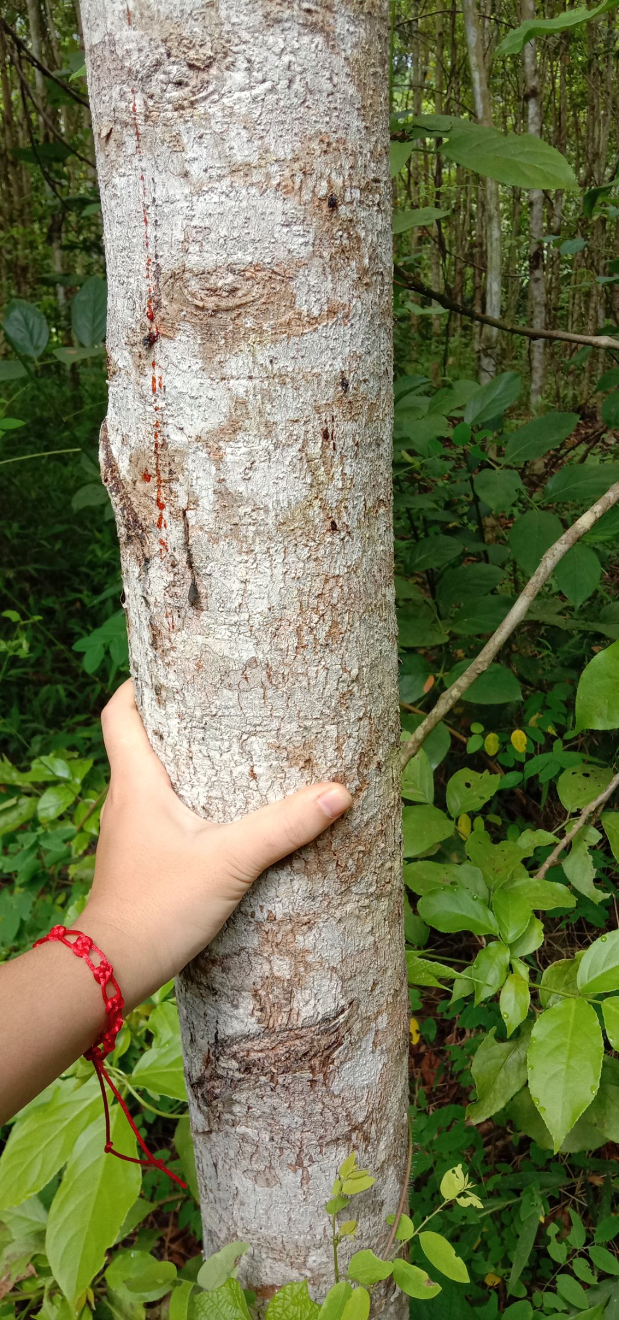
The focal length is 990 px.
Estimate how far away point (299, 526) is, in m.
0.388
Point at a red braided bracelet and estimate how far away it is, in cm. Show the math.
Pixel: (107, 1034)
Edge pixels: (75, 931), (178, 1184)
Size in pixels = √((178 - 75)² + (1184 - 931)²) = 273 px
True size ≈ 11.5 cm
Distance = focal length · true size / size in pixels = 990 · 11.5 / 273 = 41.7 cm
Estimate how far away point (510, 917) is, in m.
0.510
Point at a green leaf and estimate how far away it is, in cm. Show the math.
Pixel: (90, 1204)
Edge pixels: (69, 1301), (119, 1106)
Size in pixels = √((119 - 69)² + (1301 - 1106)²) = 201 px
True size ≈ 10.8 cm
Distance = focal length · true size / size in pixels = 990 · 10.8 / 201 = 53.2 cm
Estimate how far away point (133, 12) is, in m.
0.355
